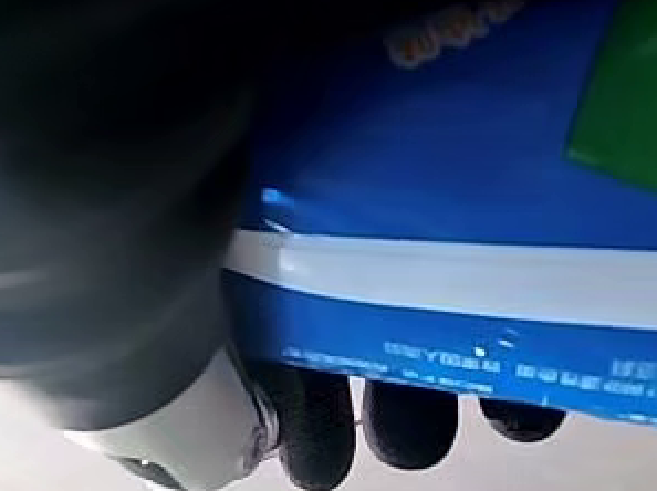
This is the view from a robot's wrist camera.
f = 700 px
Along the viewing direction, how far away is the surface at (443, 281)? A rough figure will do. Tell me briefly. Maybe 86 millimetres.
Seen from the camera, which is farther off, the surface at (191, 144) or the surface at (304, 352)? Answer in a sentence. My answer is the surface at (304, 352).
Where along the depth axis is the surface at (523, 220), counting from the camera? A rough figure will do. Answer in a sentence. The depth is 81 millimetres.
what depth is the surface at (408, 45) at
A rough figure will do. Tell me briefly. Somewhere near 91 millimetres.
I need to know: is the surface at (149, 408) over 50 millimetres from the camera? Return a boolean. True
